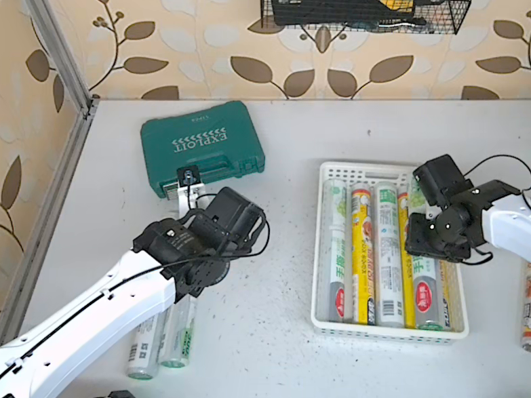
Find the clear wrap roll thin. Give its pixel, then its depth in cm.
(177, 321), 84.5 cm
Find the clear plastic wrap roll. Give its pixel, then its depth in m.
(142, 363), 0.808 m
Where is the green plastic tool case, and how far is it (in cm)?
(220, 141), 108.3 cm
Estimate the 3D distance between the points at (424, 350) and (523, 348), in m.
0.17
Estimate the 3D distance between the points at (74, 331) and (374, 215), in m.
0.64
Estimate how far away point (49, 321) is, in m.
0.47
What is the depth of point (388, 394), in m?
0.82
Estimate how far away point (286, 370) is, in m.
0.84
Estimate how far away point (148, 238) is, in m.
0.55
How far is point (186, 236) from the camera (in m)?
0.56
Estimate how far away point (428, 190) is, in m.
0.76
